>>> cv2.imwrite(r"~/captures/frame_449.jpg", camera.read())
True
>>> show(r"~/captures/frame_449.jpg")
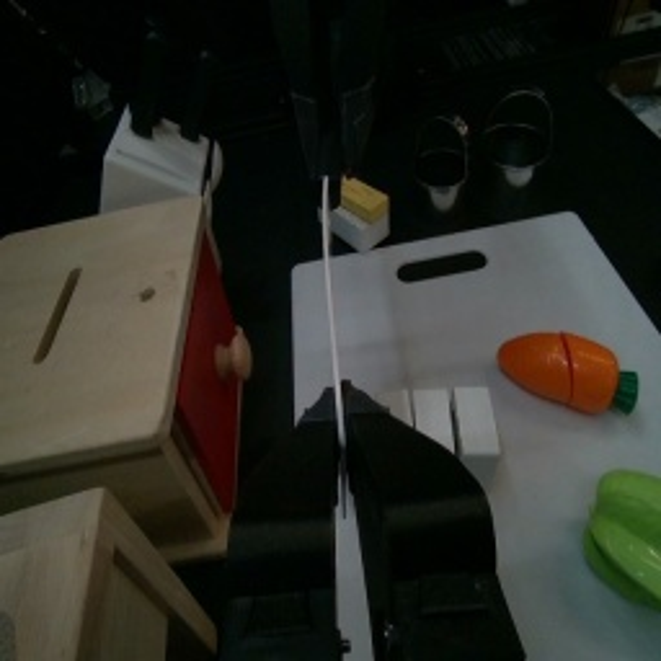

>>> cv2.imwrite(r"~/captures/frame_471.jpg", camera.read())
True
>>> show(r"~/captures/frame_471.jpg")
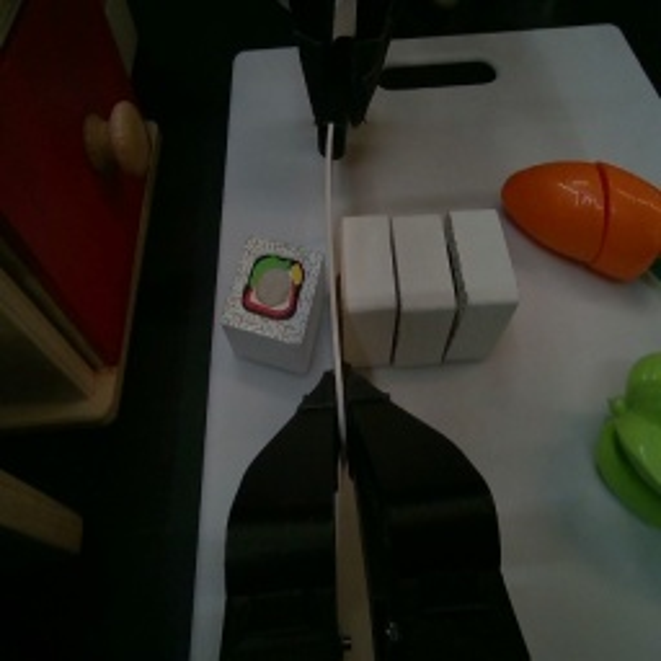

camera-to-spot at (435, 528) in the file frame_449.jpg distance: 2.9 in
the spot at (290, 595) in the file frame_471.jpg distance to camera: 2.8 in
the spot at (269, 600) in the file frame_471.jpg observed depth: 2.8 in
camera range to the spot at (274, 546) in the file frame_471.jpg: 2.8 in
